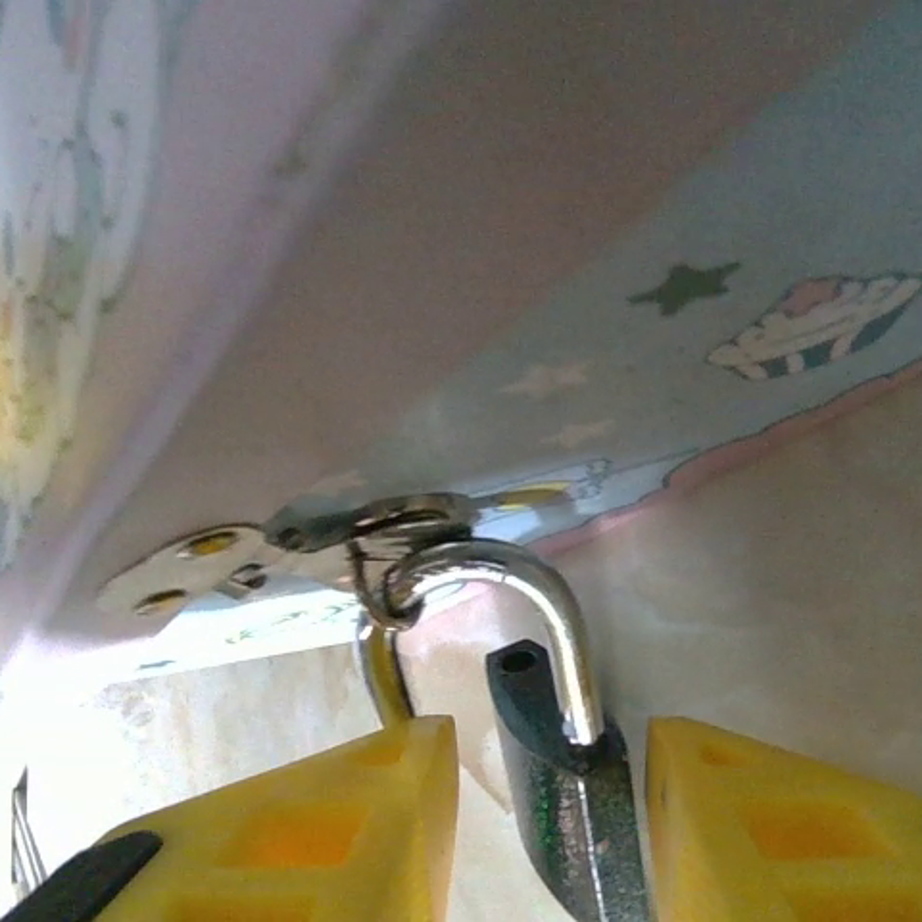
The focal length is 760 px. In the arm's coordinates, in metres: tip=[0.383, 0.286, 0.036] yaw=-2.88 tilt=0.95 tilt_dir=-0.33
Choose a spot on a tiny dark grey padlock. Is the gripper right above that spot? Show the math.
Tiny dark grey padlock: at (575, 826)
Spot straight below the gripper: (581, 745)
Gap right in the picture ≈ -0.003 m
Gap up in the picture ≈ -0.013 m
Picture right, in the arm's axes = (cos(yaw), sin(yaw)) = (cos(-2.88), sin(-2.88)) = (-0.966, -0.259)
Picture up, in the arm's axes = (-sin(yaw), cos(yaw)) = (0.259, -0.966)
Move = gap right · picture right + gap up · picture up = -0.003 · (-0.966, -0.259) + (-0.013) · (0.259, -0.966) = (0.000, 0.013) m
Target = tip + move = (0.383, 0.286) + (0.000, 0.013) = (0.383, 0.299) m
Length of the move = √(0.000² + 0.013²) = 0.013 m
Lined up (within 0.02 m)? 0.013 < 0.02, so yes
